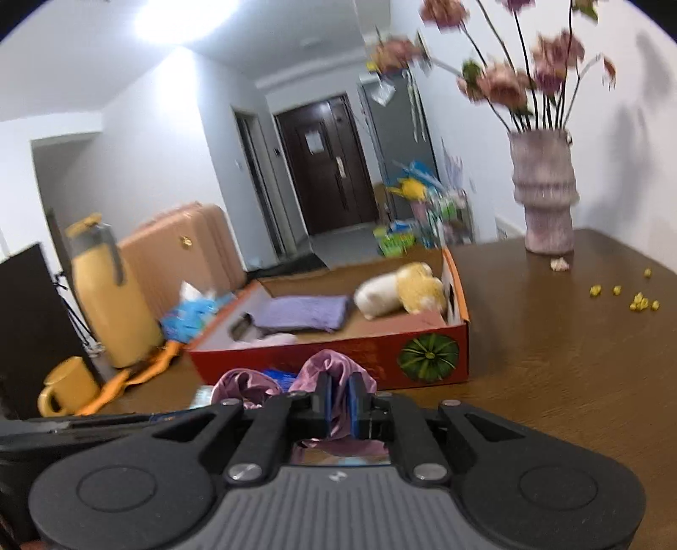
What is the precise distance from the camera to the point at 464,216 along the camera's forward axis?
193.6cm

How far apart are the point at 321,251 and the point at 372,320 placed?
371.1 centimetres

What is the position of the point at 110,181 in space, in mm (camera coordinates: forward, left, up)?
(2630, 2570, 1394)

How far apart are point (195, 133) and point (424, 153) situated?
2.177 meters

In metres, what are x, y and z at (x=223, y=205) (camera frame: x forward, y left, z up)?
(2.674, 1.080, 0.923)

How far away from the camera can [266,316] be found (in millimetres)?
486

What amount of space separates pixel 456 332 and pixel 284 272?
1.113 metres

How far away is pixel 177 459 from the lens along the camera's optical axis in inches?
2.15

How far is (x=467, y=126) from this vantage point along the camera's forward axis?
1.432m

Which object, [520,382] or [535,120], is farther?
[535,120]

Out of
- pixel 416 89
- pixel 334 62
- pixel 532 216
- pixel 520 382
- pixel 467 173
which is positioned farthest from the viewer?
pixel 334 62

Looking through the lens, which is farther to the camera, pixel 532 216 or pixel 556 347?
pixel 532 216

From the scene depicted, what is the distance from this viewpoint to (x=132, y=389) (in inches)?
17.54

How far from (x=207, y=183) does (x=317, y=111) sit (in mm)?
2500

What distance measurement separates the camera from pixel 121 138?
241.8 cm

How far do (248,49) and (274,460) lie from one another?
13.136 feet

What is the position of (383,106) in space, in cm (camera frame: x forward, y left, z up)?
(253.8, -41.4, 189.0)

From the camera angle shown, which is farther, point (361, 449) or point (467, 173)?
point (467, 173)

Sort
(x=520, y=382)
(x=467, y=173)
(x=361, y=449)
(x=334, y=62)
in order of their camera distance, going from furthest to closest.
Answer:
(x=334, y=62)
(x=467, y=173)
(x=520, y=382)
(x=361, y=449)

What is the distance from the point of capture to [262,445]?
0.216ft

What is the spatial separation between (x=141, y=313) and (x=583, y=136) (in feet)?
3.508

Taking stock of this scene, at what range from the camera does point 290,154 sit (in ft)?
14.576

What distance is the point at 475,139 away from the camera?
1.378 meters
